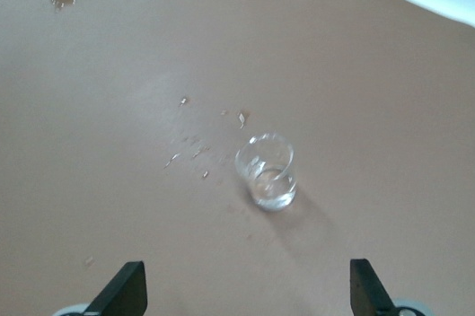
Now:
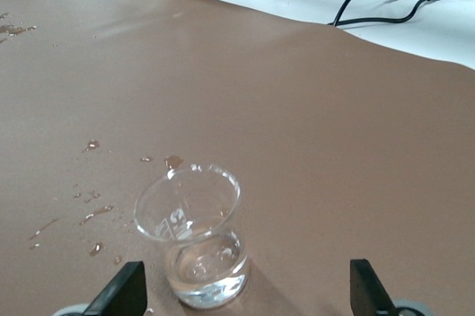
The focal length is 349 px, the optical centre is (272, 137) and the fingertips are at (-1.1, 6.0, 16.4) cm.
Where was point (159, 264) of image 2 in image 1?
[245, 185]
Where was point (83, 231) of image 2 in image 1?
[194, 163]
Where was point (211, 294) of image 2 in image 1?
[276, 204]
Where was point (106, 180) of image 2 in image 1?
[201, 128]
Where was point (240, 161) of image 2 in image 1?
[291, 118]
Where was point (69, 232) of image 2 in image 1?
[186, 164]
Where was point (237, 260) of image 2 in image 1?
[290, 185]
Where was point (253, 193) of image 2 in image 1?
[301, 145]
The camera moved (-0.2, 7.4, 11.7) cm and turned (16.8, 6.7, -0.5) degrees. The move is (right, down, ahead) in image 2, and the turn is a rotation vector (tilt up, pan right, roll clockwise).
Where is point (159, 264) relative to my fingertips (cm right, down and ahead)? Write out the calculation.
In image 1: (245, 185)
Lens distortion: small
With the camera's turn undone = (245, 185) rotated by (-16.8, -6.7, 0.5) degrees = (198, 299)
Disparity in x = 198 - 159 = 39 px
Pixels from centre = 198 - 272 = -74 px
Depth = (focal length * move right - pixels from centre * move ahead) / disparity = (349 * (-0.2) - (-74) * 11.7) / 39 = (-69.8 - (-865.8)) / 39 = 796 / 39 = 20.4 cm
Right of the camera = (x - centre x) * depth / focal length = (159 - 272) * 20.4 / 349 = -6.6 cm
Down from the camera = (y - centre y) * depth / focal length = (264 - 137) * 20.4 / 349 = 7.4 cm
Offset = (right, down, depth) - fingertips = (-6.6, 7.4, 20.4) - (-1.1, 6.0, 16.4) = (-5.5, 1.4, 4.0) cm
Between the fingers? no
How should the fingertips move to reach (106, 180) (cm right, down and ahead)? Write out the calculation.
In image 1: (201, 128)
Lens distortion: small
With the camera's turn undone = (201, 128) rotated by (-16.8, -6.7, 0.5) degrees = (153, 233)
Disparity in y = 233 - 180 = 53 px
Pixels from centre = 233 - 137 = 96 px
Depth = (focal length * move down - pixels from centre * move ahead) / disparity = (349 * 7.4 - 96 * 11.7) / 53 = (2582.6 - 1123.2) / 53 = 1459.4 / 53 = 27.5 cm
Right of the camera = (x - centre x) * depth / focal length = (106 - 272) * 27.5 / 349 = -13.1 cm
Down from the camera = (y - centre y) * depth / focal length = (180 - 137) * 27.5 / 349 = 3.4 cm
Offset = (right, down, depth) - fingertips = (-13.1, 3.4, 27.5) - (-1.1, 6.0, 16.4) = (-12.0, -2.6, 11.1) cm
Between the fingers? no
